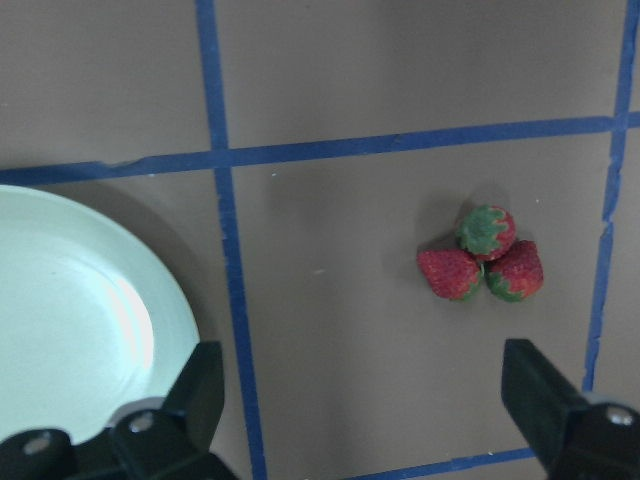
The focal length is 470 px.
remaining end effector advance to the plate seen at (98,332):
10.1 cm
fingertip-to-plate lateral offset:
14.6 cm to the left
